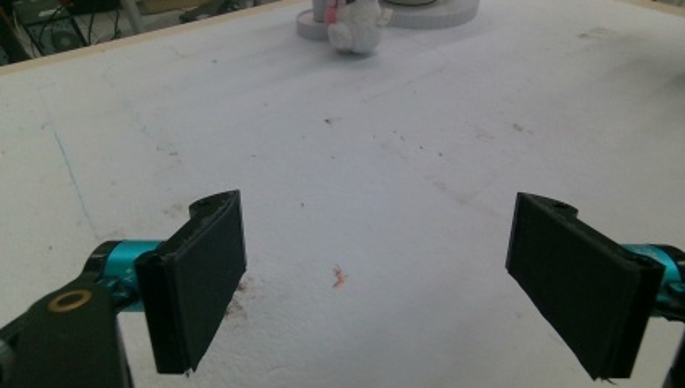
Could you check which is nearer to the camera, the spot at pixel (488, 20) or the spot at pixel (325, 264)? spot at pixel (325, 264)
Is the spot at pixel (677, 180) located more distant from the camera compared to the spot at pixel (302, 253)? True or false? True
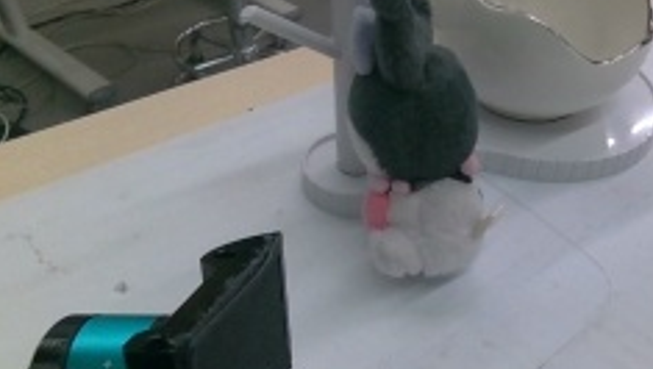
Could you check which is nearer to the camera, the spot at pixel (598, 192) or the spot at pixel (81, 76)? spot at pixel (598, 192)
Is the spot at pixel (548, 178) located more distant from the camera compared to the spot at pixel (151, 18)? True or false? False
